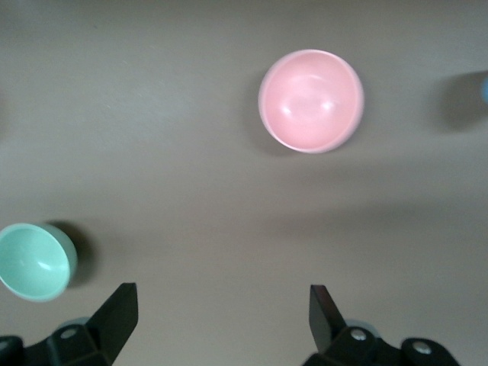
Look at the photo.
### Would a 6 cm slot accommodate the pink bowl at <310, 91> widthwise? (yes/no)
no

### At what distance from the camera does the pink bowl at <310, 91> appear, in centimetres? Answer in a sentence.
Along the camera's viewing axis, the pink bowl at <310, 91> is 43.8 cm out.

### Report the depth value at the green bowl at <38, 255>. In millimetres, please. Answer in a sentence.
The range from the camera to the green bowl at <38, 255> is 524 mm.

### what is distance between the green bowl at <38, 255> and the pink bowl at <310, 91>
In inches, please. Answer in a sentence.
Taking depth into account, the green bowl at <38, 255> and the pink bowl at <310, 91> are 21.4 in apart.

